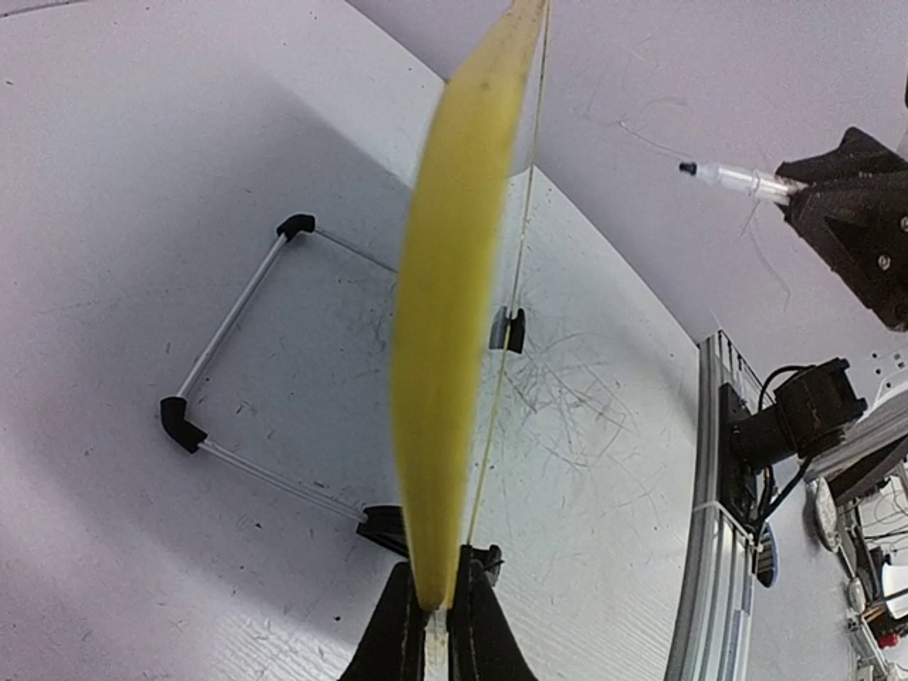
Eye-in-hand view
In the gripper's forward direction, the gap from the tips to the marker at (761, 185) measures 9.4 cm.
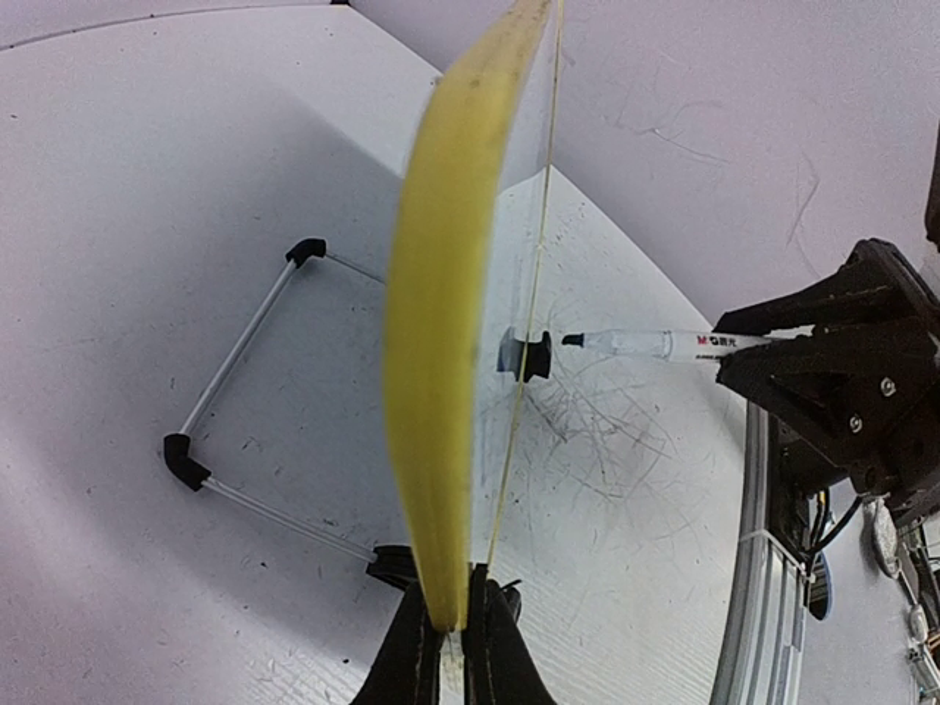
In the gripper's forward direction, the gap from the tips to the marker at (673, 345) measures 7.2 cm.
